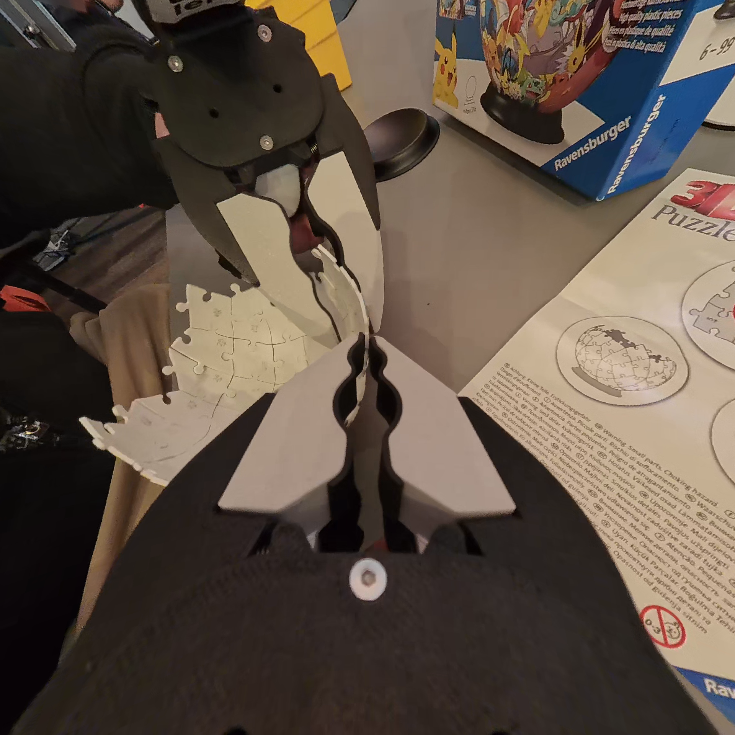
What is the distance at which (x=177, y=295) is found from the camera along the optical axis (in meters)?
0.33

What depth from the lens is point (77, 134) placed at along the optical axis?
0.21m

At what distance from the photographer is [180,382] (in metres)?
0.19

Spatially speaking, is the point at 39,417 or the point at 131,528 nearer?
the point at 39,417

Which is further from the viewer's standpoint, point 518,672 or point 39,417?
point 39,417

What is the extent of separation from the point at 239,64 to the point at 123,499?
0.29 metres

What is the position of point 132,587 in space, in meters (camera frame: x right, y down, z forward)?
(-0.039, 0.037, 0.052)

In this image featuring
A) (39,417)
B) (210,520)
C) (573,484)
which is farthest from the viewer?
(39,417)

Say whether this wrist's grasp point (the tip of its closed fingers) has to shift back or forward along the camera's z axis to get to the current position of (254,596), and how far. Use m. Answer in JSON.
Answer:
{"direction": "back", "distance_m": 0.105}

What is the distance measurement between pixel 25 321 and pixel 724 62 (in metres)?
0.48

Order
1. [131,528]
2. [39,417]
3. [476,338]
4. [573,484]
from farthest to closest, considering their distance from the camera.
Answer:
[131,528], [39,417], [476,338], [573,484]

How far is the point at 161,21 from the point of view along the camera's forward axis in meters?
0.12

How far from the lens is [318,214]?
0.16m

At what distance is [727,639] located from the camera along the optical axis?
102mm

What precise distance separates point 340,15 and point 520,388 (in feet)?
2.34

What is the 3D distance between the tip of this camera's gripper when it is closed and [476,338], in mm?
71

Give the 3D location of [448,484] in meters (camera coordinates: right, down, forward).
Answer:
(0.018, 0.026, 0.069)

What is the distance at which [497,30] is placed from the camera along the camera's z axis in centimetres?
19.2

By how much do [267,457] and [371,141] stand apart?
32.4 centimetres

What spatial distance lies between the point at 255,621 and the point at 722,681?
6.11 inches

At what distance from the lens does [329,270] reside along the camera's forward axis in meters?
0.17

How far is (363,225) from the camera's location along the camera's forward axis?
0.16 m

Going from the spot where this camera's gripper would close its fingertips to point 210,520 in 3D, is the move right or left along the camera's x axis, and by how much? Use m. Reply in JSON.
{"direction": "left", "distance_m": 0.032}

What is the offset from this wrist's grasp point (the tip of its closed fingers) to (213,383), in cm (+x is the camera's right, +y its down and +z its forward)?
(-9.7, 2.4, 4.2)

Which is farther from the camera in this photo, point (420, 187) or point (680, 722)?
point (420, 187)

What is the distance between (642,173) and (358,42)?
0.48m

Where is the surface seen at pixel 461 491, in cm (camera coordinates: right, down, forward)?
(2.1, 2.7, 6.8)
